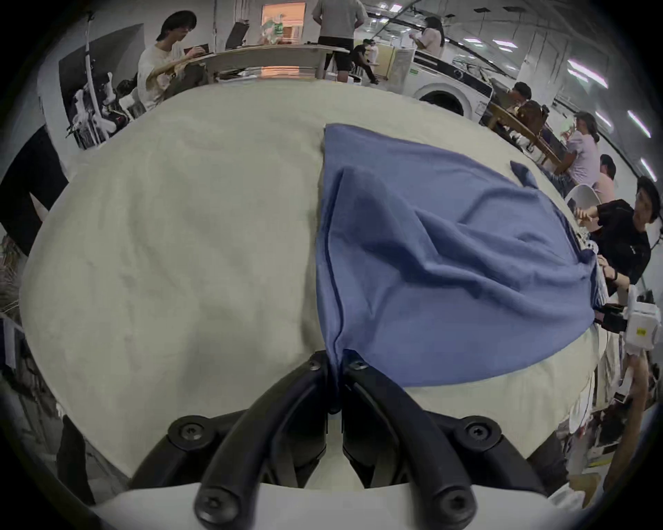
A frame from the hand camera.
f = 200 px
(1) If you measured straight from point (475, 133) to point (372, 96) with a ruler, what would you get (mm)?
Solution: Around 395 mm.
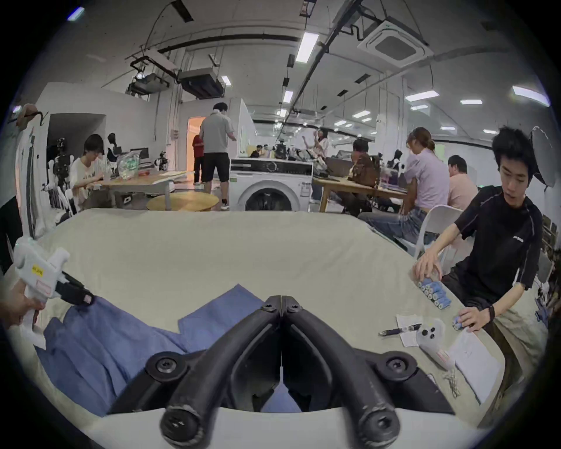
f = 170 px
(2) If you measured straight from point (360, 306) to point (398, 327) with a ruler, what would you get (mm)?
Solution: Around 104 mm.
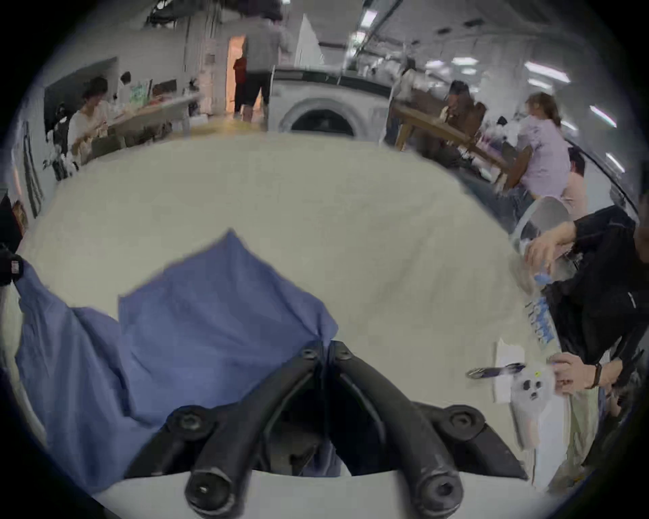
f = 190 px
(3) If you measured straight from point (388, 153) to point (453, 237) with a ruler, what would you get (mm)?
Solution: Around 448 mm.
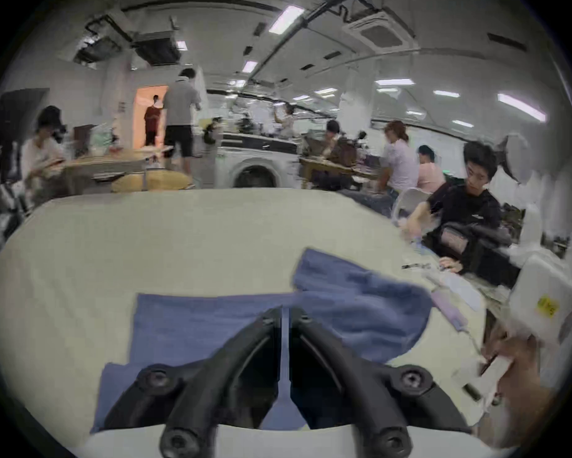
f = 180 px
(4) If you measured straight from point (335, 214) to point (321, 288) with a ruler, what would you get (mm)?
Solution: Around 507 mm.
